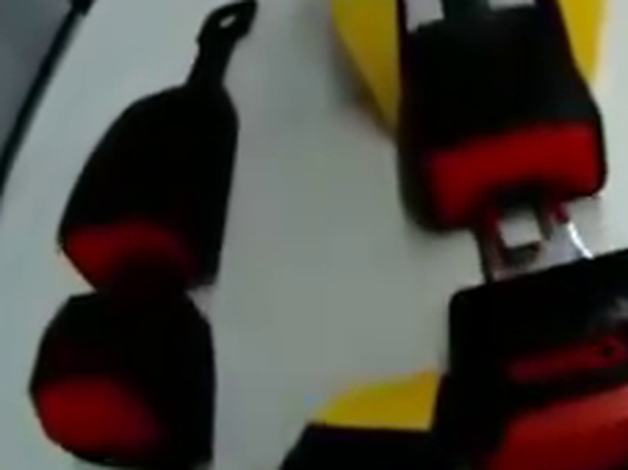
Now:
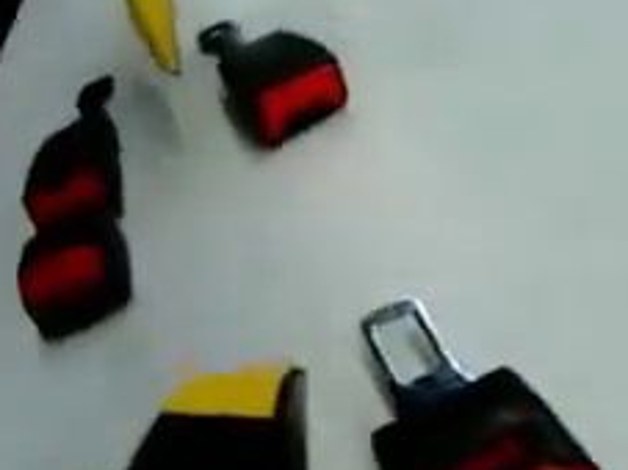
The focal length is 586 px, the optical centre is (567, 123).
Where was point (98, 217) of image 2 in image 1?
[161, 309]
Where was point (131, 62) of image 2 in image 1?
out of view
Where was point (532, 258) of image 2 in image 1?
out of view
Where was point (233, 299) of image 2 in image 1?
out of view
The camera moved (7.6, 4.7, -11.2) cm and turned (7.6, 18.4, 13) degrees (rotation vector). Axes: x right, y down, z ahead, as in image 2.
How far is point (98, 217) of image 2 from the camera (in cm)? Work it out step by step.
In image 1: (161, 309)
Lens distortion: too large to triangulate
Depth: about 18.4 cm
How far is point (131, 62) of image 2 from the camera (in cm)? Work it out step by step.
In image 1: out of view, so can't triangulate
Depth: about 32.2 cm
